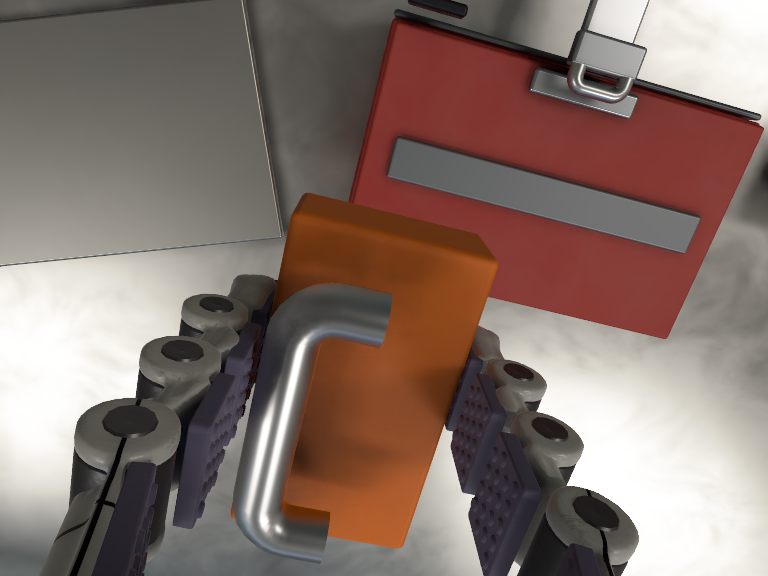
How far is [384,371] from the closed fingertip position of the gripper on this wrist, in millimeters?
9

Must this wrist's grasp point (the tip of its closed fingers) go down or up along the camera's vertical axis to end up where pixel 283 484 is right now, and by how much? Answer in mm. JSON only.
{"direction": "down", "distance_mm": 25}

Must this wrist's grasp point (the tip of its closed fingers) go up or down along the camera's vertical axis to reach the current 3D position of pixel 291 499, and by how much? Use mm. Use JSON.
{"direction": "down", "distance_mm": 37}

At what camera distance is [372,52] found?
35.7cm

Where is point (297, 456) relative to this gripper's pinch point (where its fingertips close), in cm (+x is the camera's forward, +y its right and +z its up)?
(0.2, -1.7, -2.4)

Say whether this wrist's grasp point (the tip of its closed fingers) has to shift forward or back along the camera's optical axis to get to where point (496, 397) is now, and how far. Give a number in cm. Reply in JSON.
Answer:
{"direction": "back", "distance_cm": 2.1}

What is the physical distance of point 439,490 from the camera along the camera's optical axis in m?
0.47

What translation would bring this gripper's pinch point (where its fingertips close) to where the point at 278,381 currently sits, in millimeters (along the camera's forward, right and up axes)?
(-29, -16, 1)

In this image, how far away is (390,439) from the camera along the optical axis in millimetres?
149

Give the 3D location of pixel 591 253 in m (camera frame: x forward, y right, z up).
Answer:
(0.343, 0.125, 0.021)

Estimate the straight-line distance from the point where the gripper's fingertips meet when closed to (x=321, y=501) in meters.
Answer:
0.04

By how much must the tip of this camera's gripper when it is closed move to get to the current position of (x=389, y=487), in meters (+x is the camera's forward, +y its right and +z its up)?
(0.006, 0.008, -0.034)

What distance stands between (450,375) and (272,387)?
1.83 inches

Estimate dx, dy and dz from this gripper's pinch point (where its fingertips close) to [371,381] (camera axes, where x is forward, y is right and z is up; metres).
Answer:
(-0.005, 0.003, -0.003)

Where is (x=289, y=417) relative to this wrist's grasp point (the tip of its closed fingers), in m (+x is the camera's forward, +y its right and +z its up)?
(-0.025, -0.014, -0.008)

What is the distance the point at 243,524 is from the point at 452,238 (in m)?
0.08

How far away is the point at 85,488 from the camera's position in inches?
3.27

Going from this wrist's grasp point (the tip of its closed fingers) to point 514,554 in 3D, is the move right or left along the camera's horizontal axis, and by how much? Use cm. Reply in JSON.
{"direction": "right", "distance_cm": 3.0}

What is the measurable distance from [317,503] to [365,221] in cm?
7.9

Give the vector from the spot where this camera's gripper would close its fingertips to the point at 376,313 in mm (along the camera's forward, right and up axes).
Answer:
(-33, 5, 15)
